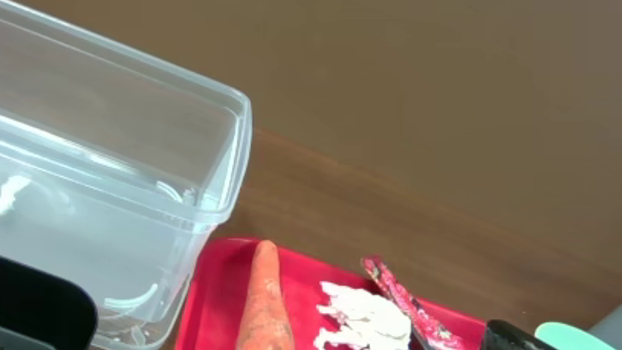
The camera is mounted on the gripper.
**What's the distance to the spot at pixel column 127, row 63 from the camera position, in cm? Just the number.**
37.8

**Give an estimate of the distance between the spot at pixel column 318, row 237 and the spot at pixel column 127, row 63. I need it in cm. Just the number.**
23.3

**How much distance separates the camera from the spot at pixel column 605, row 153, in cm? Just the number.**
64.7

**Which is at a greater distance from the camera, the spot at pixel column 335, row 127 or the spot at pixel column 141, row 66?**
spot at pixel column 335, row 127

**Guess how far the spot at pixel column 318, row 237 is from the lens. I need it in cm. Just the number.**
47.5

